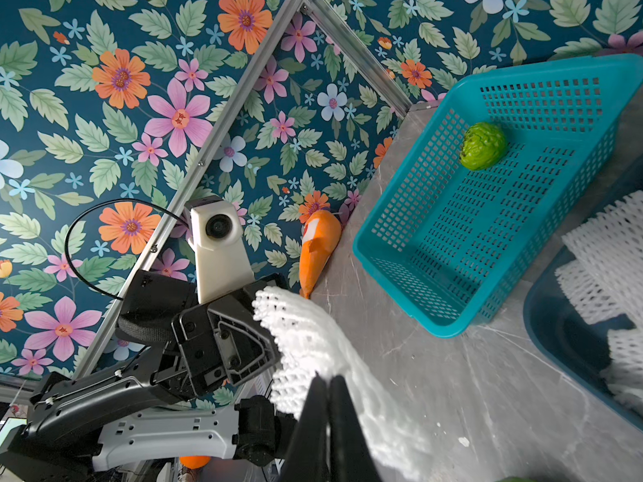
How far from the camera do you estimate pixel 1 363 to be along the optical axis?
588 mm

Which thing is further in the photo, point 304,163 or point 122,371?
point 304,163

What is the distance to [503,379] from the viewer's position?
0.347 m

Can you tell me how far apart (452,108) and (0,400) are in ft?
3.491

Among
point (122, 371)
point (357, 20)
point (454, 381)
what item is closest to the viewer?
point (122, 371)

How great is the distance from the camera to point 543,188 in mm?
403

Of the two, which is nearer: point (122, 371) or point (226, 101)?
point (122, 371)

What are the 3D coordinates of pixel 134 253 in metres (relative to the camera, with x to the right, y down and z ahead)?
(-0.436, 0.026, 0.639)

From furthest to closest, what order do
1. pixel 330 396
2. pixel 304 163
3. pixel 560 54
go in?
1. pixel 304 163
2. pixel 560 54
3. pixel 330 396

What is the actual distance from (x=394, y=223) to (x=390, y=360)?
0.766ft

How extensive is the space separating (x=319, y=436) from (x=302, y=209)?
74.0 cm

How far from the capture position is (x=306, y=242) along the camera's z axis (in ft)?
2.348

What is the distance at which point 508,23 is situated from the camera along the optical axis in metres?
0.440

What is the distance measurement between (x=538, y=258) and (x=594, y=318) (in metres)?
0.118

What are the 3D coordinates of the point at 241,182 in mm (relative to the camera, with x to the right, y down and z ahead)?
(-205, -141, 701)

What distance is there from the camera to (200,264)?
22.8 centimetres

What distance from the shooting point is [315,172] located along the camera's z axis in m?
0.778

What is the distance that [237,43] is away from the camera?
608 mm

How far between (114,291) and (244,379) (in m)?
0.606

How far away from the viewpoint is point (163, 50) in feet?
1.825

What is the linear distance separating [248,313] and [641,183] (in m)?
0.406

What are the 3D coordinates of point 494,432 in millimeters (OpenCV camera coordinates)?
(207, 214, 332)
